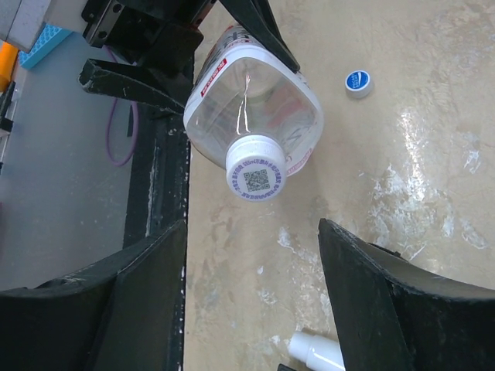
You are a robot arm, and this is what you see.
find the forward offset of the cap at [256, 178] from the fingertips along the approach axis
1.5 cm
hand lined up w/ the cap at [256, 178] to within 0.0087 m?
no
